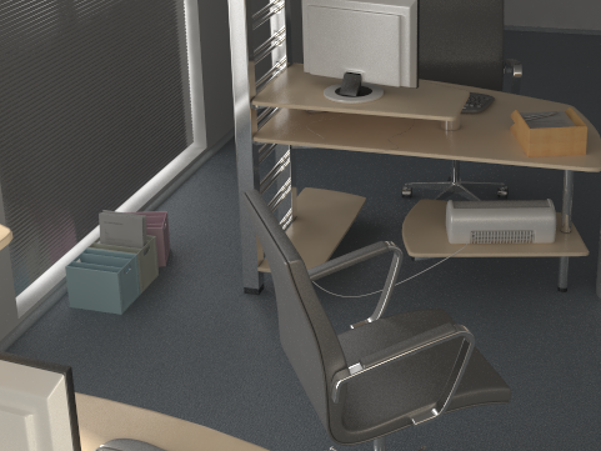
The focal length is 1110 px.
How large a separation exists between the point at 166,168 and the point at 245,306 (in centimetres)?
155

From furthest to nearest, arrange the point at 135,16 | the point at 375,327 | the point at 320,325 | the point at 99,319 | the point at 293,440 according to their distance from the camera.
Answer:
the point at 135,16 → the point at 99,319 → the point at 293,440 → the point at 375,327 → the point at 320,325

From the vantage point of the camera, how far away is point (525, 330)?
14.8 ft

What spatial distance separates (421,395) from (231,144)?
140 inches

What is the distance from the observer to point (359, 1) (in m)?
4.35

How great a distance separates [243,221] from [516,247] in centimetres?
114

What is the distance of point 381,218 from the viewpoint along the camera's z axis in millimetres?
5520

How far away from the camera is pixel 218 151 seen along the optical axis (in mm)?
6409

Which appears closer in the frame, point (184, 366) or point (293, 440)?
point (293, 440)

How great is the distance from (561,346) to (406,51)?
131cm

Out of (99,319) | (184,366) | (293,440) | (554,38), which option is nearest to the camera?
(293,440)

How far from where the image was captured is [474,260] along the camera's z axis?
200 inches

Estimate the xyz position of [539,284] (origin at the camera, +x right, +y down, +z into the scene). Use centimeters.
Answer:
(104, 25, 485)

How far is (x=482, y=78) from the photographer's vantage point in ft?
18.1

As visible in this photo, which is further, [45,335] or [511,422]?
[45,335]

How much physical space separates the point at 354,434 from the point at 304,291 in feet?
1.58

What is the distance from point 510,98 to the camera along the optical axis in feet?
16.0

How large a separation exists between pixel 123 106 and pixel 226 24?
1226 millimetres

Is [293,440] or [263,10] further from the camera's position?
[263,10]

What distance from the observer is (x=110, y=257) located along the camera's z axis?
4792 millimetres

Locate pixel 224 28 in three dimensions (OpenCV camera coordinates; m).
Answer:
(-0.44, -1.15, 6.37)

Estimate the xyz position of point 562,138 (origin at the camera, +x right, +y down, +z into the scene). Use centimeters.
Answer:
(100, -33, 421)

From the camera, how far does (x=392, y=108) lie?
433 cm
